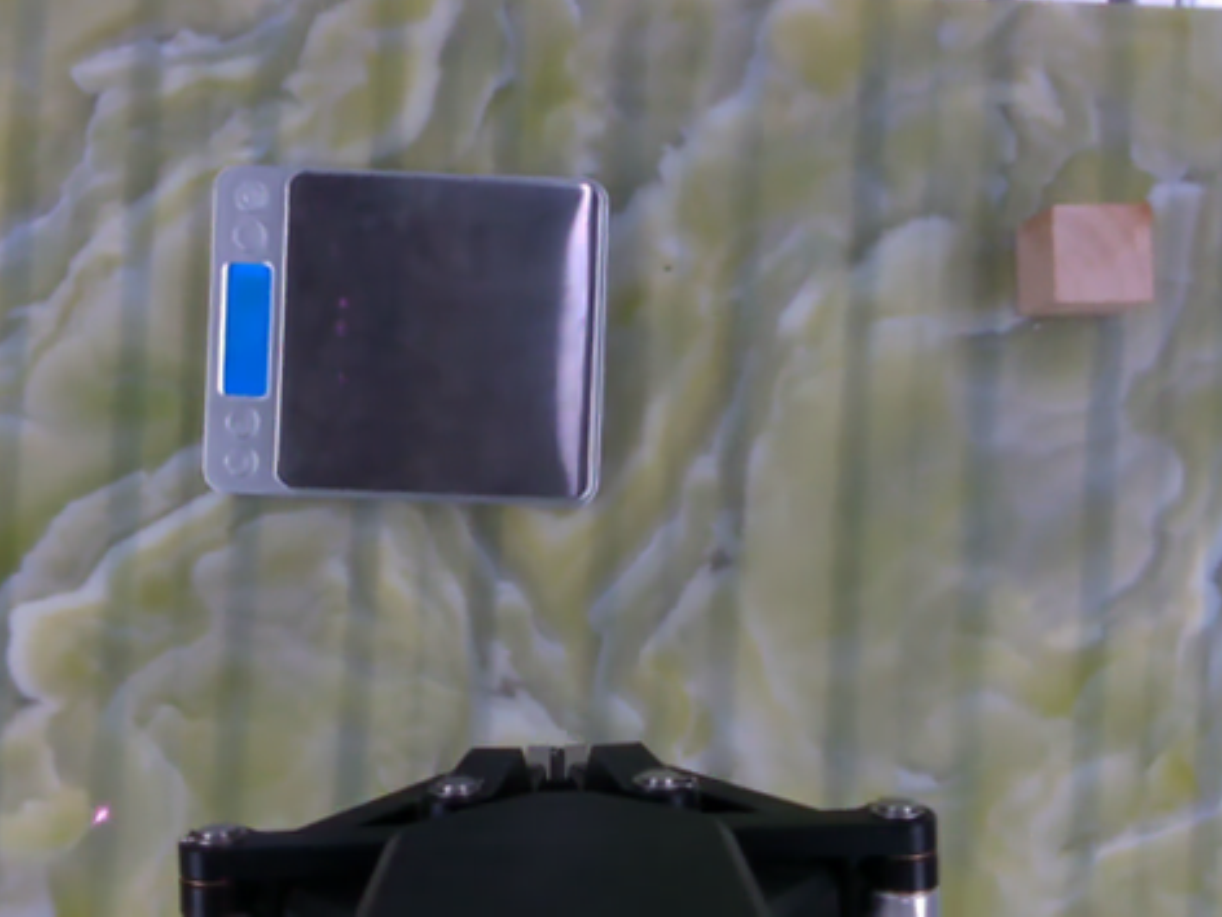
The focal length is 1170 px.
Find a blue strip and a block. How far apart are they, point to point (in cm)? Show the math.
Blue strip: at (249, 283), depth ≈ 37.9 cm
Block: at (1083, 242), depth ≈ 35.7 cm
Offset across the image ≈ 26.0 cm
Depth offset = 37.9 - 35.7 = 2.2 cm
Total distance = √(offset across the image² + depth offset²) = √(26.0² + 2.2²) = 26.1 cm
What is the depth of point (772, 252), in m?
0.388
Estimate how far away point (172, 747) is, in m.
0.390
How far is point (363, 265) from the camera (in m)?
0.374
